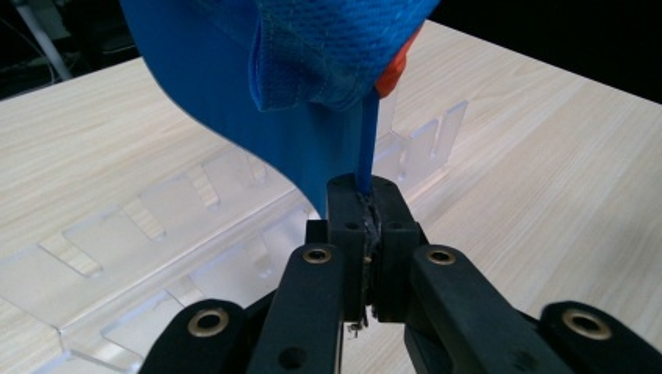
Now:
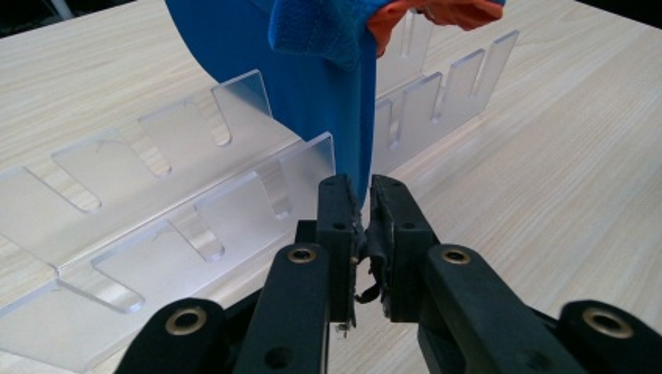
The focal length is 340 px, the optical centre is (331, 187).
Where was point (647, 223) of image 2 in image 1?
[586, 264]
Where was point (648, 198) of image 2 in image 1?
[587, 241]
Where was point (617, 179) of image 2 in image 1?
[561, 224]
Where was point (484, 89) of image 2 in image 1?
[443, 147]
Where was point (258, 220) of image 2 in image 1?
[244, 280]
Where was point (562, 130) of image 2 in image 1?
[515, 179]
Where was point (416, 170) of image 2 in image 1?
hidden
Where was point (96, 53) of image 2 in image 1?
[91, 115]
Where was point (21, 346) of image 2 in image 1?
out of view
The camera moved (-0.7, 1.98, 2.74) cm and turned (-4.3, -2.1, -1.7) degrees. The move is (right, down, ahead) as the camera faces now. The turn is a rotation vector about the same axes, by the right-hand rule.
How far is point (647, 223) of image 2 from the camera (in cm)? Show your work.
Match in image 1: (586, 264)
Lens distortion: small
Corrected for the turn = (586, 264) rotated by (4.3, 2.1, 1.7) degrees = (600, 247)
Parallax in x = 600 - 647 = -47 px
Pixels from centre = 600 - 331 = 269 px
Depth = (focal length × move right - pixels from centre × move ahead) / parallax = (340 × (-0.7) - 269 × 2.74) / (-47) = (-238 - 737.06) / (-47) = -975.06 / (-47) = 20.7 cm
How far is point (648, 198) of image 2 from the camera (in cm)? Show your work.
Match in image 1: (587, 241)
Lens distortion: small
Corrected for the turn = (587, 241) rotated by (4.3, 2.1, 1.7) degrees = (603, 224)
Parallax in x = 603 - 648 = -45 px
Pixels from centre = 603 - 331 = 272 px
Depth = (focal length × move right - pixels from centre × move ahead) / parallax = (340 × (-0.7) - 272 × 2.74) / (-45) = (-238 - 745.28) / (-45) = -983.28 / (-45) = 21.9 cm
